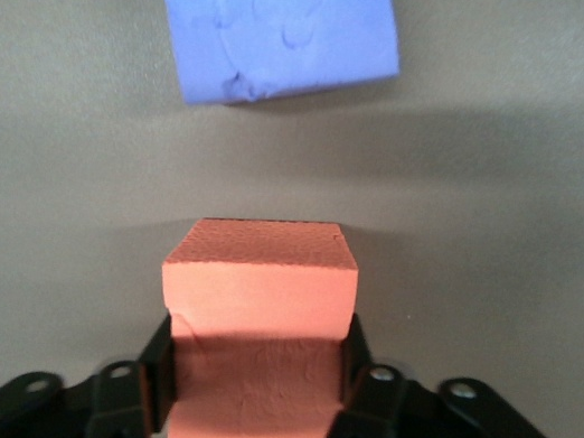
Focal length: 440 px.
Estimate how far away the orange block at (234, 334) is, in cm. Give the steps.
Actual span ~ 5.1 cm
Edge pixels: (173, 334), (346, 334)
Apparent span = 346 - 173 = 173 px
Depth = focal length * actual span / apparent span = 440 * 5.1 / 173 = 13.0 cm
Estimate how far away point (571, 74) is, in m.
0.173
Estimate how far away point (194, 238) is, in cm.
14.8
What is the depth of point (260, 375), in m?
0.131
